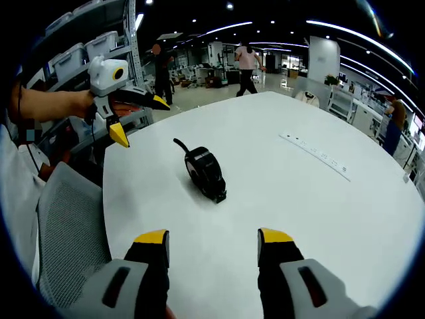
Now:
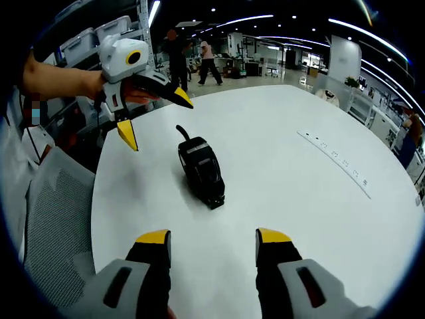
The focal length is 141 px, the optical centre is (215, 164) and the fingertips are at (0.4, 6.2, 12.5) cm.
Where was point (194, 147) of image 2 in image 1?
[199, 154]
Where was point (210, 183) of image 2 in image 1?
[216, 181]
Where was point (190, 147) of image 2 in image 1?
[197, 155]
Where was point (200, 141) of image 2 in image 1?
[203, 149]
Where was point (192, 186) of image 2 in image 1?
[199, 186]
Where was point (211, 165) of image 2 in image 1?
[215, 166]
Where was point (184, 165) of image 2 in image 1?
[192, 169]
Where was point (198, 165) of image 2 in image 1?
[205, 168]
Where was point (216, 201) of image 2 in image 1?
[220, 196]
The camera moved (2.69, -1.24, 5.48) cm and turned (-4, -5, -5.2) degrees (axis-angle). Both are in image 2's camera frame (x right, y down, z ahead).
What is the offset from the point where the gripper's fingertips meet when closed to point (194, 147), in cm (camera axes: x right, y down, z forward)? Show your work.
Same point in image 1: (199, 154)
Lens distortion: small
Without the rotation = (199, 154) rotated by (4, 5, 5.2) degrees = (213, 143)
Shift in x = 213 - 194 = 19 px
Pixels from centre = 213 - 215 = -2 px
Depth = (focal length · move right - pixels from centre · move ahead) / shift = (141 · 2.69 - (-2) · 5.48) / 19 = (379.29 - (-10.96)) / 19 = 390.25 / 19 = 20.5 cm
Right of the camera = (x - centre x) · depth / focal length = (194 - 215) · 20.5 / 141 = -3.1 cm
Down from the camera = (y - centre y) · depth / focal length = (147 - 164) · 20.5 / 141 = -2.5 cm
From the fingertips = (right, down, depth) - fingertips = (-3.1, -2.5, 20.5) - (0.4, 6.2, 12.5) = (-3.5, -8.7, 8.0) cm
Between the fingers? no
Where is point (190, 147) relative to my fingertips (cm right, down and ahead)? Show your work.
Same point in image 1: (197, 155)
Lens distortion: small
Without the rotation = (197, 155) rotated by (4, 5, 5.2) degrees = (211, 144)
Shift in x = 211 - 190 = 21 px
Pixels from centre = 211 - 215 = -4 px
Depth = (focal length · move right - pixels from centre · move ahead) / shift = (141 · 2.69 - (-4) · 5.48) / 21 = (379.29 - (-21.92)) / 21 = 401.21 / 21 = 19.1 cm
Right of the camera = (x - centre x) · depth / focal length = (190 - 215) · 19.1 / 141 = -3.4 cm
Down from the camera = (y - centre y) · depth / focal length = (147 - 164) · 19.1 / 141 = -2.3 cm
From the fingertips = (right, down, depth) - fingertips = (-3.4, -2.3, 19.1) - (0.4, 6.2, 12.5) = (-3.8, -8.5, 6.6) cm
Between the fingers? no
